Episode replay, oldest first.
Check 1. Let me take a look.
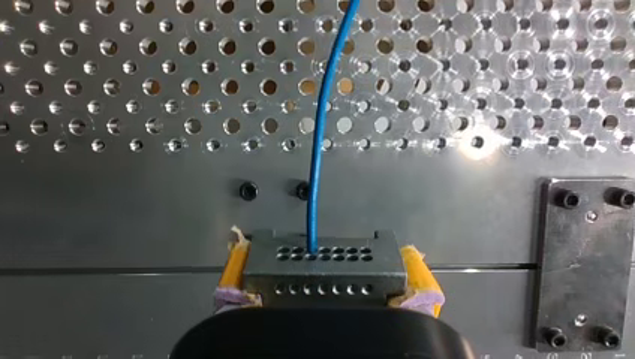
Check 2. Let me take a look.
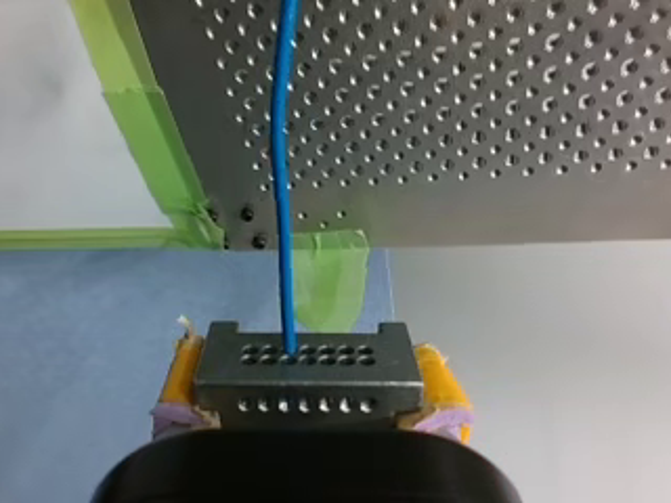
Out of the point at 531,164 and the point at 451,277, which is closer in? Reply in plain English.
I'd say the point at 531,164.
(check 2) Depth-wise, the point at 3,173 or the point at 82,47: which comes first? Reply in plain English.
The closer one is the point at 82,47.
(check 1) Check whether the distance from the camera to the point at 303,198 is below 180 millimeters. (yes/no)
No.
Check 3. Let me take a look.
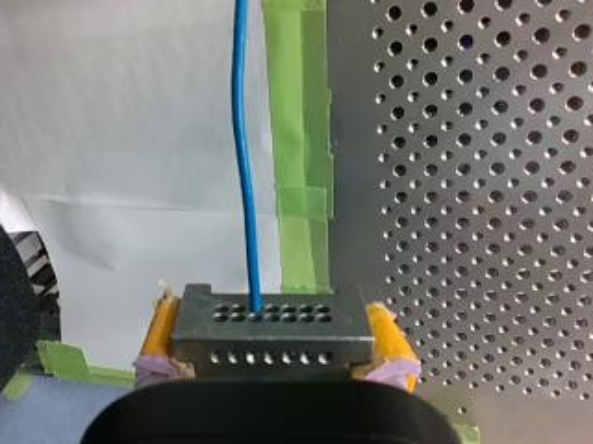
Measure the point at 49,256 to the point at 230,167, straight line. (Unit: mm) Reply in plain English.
approx 260 millimeters
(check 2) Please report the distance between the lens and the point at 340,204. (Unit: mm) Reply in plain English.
The camera is 462 millimeters from the point at 340,204.
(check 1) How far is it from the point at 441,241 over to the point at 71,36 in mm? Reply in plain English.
220 millimeters or so.
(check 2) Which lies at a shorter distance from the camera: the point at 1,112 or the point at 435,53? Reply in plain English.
The point at 435,53, it seems.
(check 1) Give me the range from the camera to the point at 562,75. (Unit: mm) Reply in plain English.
Depth: 234 millimeters.
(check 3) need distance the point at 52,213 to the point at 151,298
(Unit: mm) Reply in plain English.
125 millimeters or so.
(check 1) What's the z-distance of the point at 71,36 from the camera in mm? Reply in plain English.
I'd estimate 228 millimeters.
